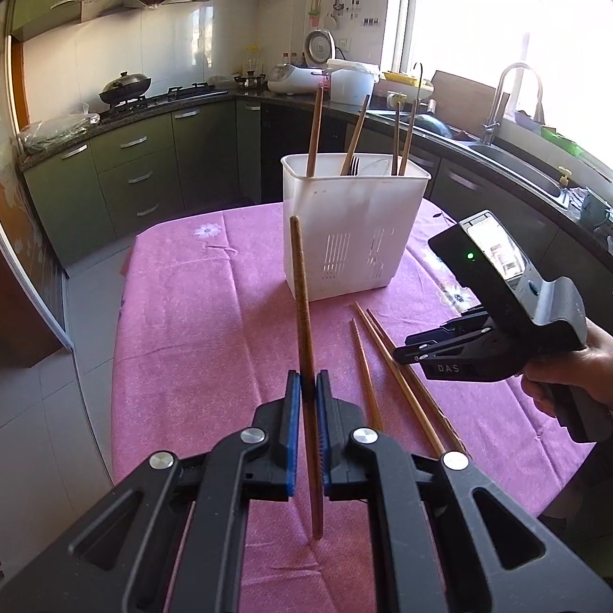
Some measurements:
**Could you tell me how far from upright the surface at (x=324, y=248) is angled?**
2°.

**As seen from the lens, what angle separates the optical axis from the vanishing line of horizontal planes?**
48°.

